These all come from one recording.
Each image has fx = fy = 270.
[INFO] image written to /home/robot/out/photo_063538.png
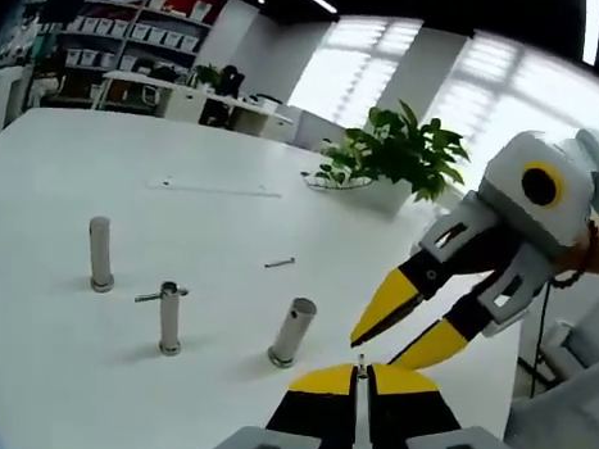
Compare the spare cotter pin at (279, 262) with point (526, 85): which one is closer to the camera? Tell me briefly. The spare cotter pin at (279, 262) is closer.
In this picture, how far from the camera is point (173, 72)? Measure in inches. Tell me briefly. I'd say 114.1 inches.
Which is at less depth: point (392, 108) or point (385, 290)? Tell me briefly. Looks like point (385, 290).
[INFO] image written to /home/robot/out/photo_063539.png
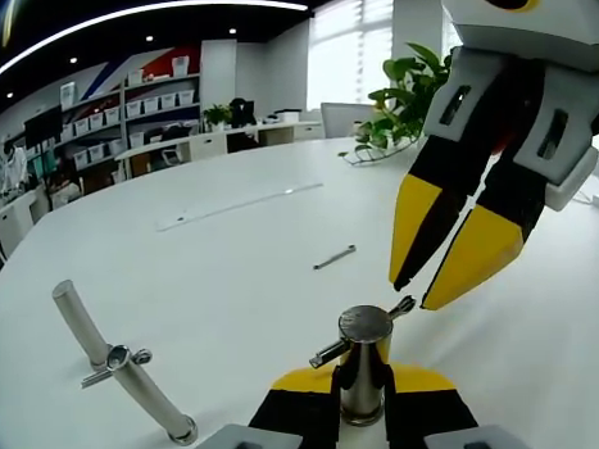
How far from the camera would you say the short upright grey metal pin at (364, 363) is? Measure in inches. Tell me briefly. Estimated at 3.5 inches.
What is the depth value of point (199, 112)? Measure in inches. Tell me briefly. It's about 185.9 inches away.
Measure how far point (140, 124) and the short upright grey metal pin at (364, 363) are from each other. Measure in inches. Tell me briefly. Around 215.0 inches, point to point.
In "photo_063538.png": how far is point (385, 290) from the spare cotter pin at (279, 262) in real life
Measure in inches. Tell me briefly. About 9.3 inches, straight-line.
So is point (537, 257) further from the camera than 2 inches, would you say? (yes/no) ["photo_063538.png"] yes
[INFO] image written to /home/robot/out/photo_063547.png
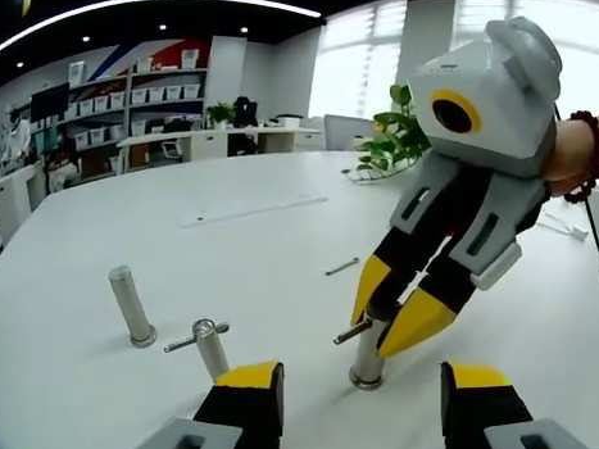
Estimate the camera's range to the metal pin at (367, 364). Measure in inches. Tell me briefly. That's 6.1 inches.
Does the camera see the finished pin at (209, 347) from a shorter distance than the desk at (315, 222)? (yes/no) yes
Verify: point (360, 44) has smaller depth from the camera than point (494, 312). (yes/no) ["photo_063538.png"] no
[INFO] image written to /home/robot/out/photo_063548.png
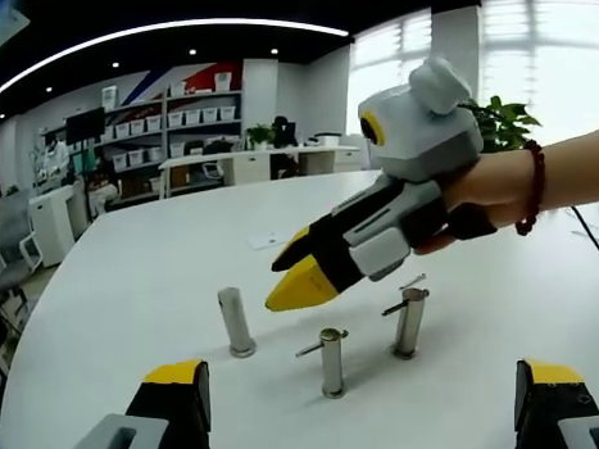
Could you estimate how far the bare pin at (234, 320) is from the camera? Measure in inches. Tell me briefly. The camera is 8.6 inches from the bare pin at (234, 320).
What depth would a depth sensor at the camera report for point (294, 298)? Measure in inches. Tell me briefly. Point (294, 298) sits about 7.3 inches away.
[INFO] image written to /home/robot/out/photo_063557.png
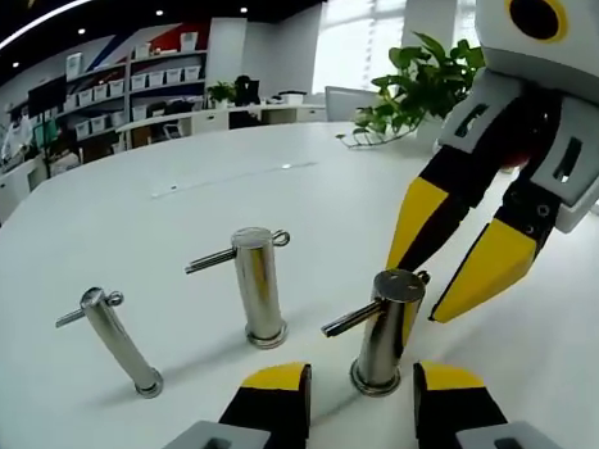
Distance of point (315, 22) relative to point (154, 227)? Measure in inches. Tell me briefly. About 197.7 inches.
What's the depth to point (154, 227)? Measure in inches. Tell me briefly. It's roughly 10.9 inches from the lens.
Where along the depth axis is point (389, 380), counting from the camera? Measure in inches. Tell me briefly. 4.4 inches, roughly.
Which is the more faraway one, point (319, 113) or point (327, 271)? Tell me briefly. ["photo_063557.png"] Point (319, 113) is further.
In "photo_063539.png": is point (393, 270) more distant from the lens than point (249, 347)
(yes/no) no
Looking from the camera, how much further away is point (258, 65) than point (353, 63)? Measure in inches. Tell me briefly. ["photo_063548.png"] 36.9 inches.
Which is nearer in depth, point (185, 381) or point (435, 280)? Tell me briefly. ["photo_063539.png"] Looks like point (435, 280).
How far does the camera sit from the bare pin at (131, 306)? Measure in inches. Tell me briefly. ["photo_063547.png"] 6.9 inches or so.
